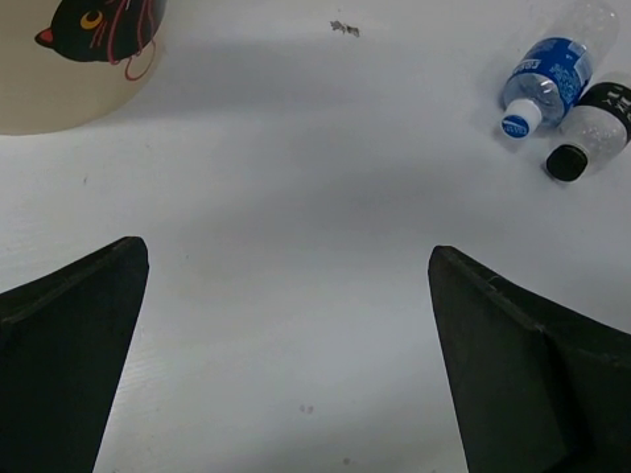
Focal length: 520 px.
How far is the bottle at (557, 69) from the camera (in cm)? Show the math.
Real size ≈ 6.1 cm
Endpoints: (531, 50), (584, 89)
Size in the image = √((584 - 531)² + (89 - 50)²) = 66 px
Depth = focal length · real size / size in the image = 520 · 6.1 / 66 = 48.1 cm
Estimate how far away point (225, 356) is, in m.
0.33
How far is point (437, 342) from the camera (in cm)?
37.8
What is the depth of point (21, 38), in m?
0.27
